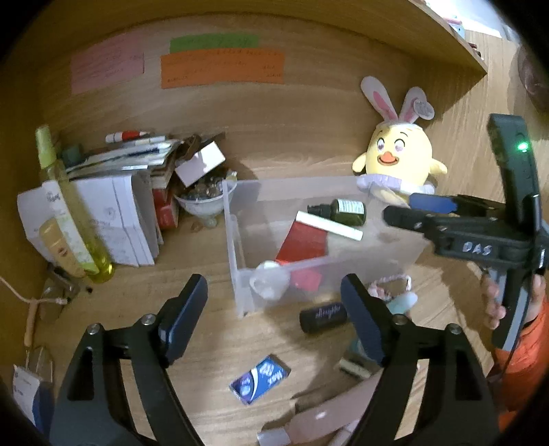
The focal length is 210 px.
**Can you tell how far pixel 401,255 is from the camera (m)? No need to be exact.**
0.22 m

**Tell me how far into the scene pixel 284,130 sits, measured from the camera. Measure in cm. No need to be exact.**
37 cm

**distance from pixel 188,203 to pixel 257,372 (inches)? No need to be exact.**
9 in

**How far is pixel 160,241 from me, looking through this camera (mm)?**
283 mm

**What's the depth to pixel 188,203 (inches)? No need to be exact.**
11 in

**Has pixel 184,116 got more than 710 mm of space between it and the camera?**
no

